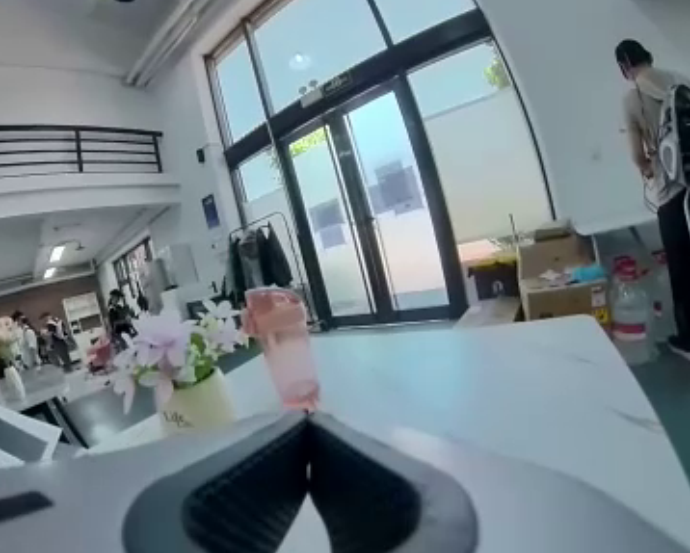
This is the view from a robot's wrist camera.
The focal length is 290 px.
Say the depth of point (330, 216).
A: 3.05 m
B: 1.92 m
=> A
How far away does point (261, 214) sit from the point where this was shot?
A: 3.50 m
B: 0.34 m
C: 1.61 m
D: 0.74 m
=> A
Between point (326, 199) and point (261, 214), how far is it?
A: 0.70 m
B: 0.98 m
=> B
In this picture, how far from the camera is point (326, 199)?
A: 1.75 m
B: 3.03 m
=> B
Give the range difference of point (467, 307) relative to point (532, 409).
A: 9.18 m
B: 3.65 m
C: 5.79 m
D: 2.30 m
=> D
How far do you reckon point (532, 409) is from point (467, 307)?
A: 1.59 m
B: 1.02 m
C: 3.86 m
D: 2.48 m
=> D
